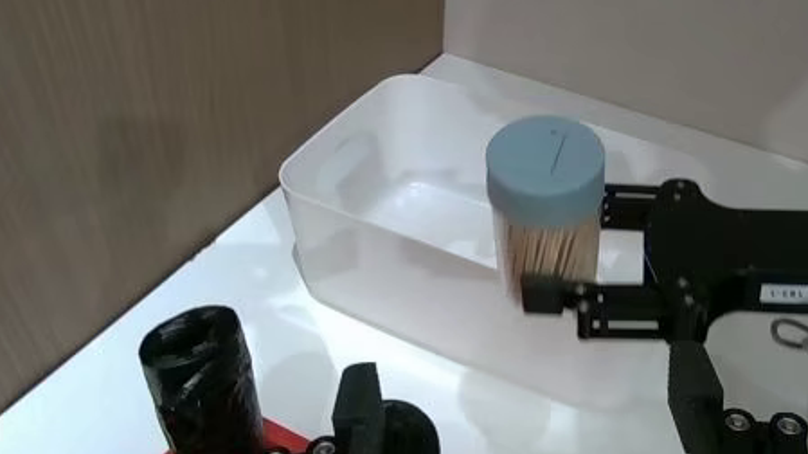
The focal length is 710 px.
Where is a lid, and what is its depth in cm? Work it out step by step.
Pixel: (542, 161)
Edges: (488, 172), (603, 172)
Size in pixels = 603 - 488 = 115 px
True size ~ 4.6 cm
Depth = focal length * true size / size in pixels = 710 * 4.6 / 115 = 28.4 cm
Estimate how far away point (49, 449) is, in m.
0.46
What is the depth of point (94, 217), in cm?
49.5
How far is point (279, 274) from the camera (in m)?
0.59
